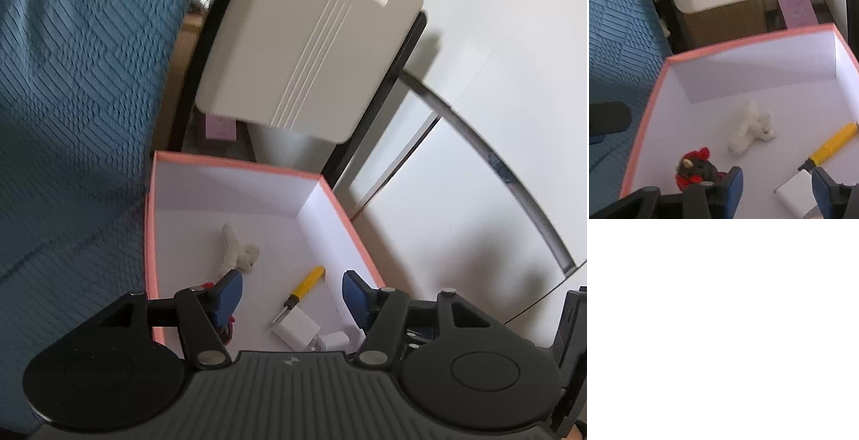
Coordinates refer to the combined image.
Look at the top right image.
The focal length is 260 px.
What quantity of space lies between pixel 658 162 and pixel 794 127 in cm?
21.2

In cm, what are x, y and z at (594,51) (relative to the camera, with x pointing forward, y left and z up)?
(47.7, 27.1, 11.7)

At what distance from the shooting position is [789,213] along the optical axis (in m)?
0.30

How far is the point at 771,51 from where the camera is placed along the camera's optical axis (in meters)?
0.42

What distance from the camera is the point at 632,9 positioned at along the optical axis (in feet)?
1.35

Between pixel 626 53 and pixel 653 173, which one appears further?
pixel 626 53

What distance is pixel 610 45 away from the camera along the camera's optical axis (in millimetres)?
468

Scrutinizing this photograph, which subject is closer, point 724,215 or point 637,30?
point 724,215

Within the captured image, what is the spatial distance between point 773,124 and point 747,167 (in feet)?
0.28

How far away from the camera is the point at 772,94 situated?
0.45 meters

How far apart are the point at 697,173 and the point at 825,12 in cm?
113.3

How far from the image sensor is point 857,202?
0.07m

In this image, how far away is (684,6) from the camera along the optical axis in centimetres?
41.4

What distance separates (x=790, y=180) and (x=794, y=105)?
0.488 ft

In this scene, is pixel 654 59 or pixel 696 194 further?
pixel 654 59

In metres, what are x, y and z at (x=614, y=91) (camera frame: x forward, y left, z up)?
(0.541, 0.246, 0.040)

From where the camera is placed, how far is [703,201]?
84 mm
